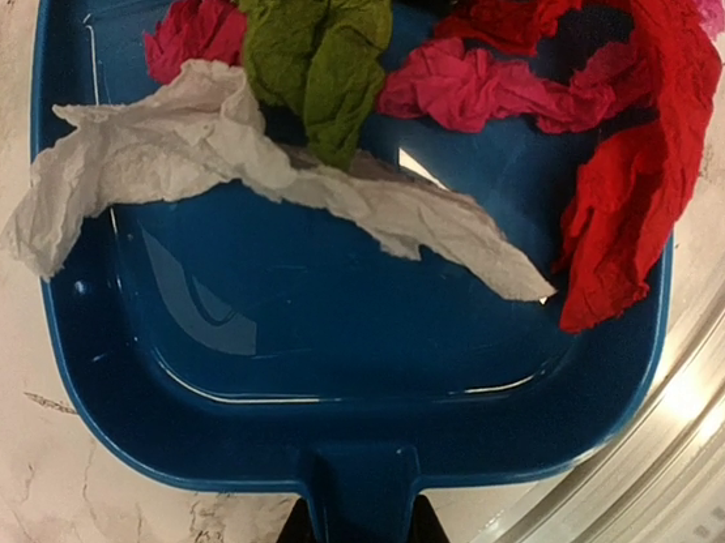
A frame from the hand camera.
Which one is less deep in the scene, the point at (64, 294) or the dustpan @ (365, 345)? the point at (64, 294)
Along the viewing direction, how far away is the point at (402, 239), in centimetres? I'd say 8.0 centimetres.
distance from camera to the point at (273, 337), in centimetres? Estimated at 9.1 centimetres.
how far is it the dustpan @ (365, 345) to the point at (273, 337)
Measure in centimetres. My estimate is 1.9 centimetres.
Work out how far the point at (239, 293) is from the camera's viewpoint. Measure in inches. Looks like 3.5 inches.
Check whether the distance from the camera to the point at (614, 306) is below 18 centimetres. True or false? true
